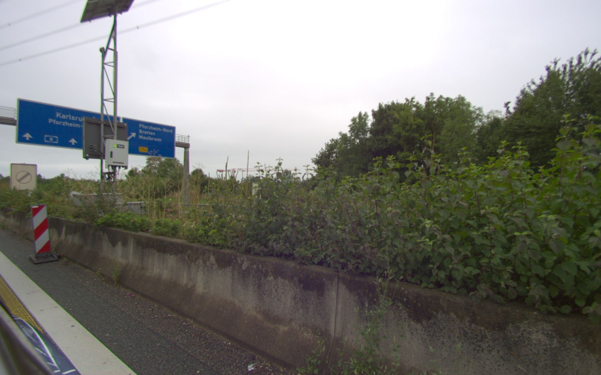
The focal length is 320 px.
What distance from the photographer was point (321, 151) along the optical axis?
44883 millimetres

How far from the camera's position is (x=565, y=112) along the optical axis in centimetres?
2060

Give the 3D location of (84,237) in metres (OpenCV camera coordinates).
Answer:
(-4.45, 1.00, 6.56)

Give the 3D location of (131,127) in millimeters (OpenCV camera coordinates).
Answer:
(-20424, -7114, 38504)

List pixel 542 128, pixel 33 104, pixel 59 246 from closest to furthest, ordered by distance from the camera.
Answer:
pixel 59 246
pixel 542 128
pixel 33 104

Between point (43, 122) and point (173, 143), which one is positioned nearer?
point (43, 122)

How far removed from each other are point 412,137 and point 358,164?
6.26m

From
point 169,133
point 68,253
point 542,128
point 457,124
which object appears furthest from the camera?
point 169,133

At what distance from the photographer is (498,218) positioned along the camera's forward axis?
7.19ft

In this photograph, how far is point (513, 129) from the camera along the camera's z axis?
25.6 meters

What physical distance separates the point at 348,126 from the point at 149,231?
32.4 metres

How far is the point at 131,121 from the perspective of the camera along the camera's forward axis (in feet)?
126

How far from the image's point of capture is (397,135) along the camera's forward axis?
3303 centimetres

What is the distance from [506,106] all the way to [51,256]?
114 ft

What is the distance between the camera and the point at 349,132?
1420 inches

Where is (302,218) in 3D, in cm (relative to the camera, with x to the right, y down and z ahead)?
(3, 34, 352)

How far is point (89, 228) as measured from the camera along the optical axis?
21.0 feet

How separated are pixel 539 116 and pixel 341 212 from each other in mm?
25486

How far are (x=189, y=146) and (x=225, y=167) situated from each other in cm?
4282

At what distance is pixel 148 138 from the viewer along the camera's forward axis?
4001cm

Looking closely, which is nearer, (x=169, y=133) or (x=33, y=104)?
(x=33, y=104)

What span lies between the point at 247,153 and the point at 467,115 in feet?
88.4
